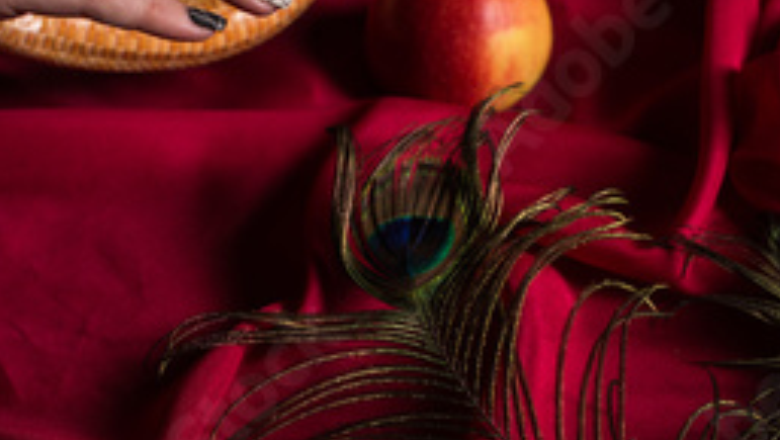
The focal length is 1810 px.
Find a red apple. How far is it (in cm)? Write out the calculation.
Pixel: (459, 25)
Opposite edges: (368, 31), (547, 19)
Span in pixels = sqrt((547 - 368)**2 + (31 - 19)**2) = 179 px
Actual span ~ 6.5 cm
Depth = focal length * actual span / span in pixels = 1810 * 6.5 / 179 = 65.7 cm
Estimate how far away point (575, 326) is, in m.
0.58
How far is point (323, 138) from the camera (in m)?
0.62
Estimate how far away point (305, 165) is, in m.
0.61
